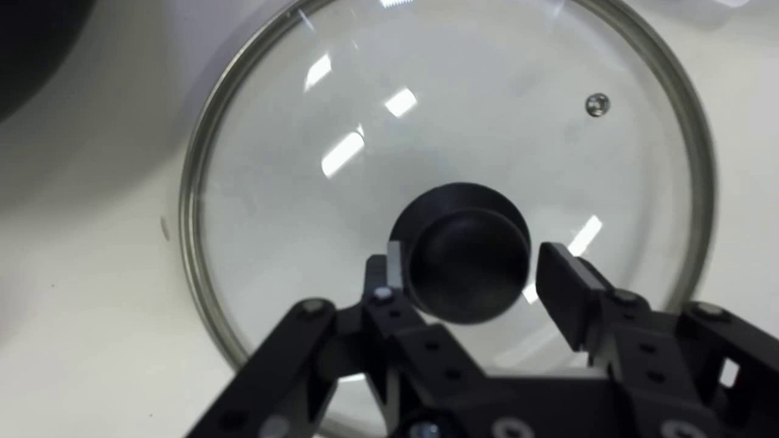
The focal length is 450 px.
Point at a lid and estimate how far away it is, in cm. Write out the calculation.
Pixel: (385, 99)
Edge pixels: (183, 186), (712, 186)
Apparent size = 712 - 183 = 529 px
Physical size ~ 25.2 cm
Distance = focal length * physical size / apparent size = 450 * 25.2 / 529 = 21.4 cm
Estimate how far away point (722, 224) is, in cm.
22.0
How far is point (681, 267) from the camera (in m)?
0.22
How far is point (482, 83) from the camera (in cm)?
20.3
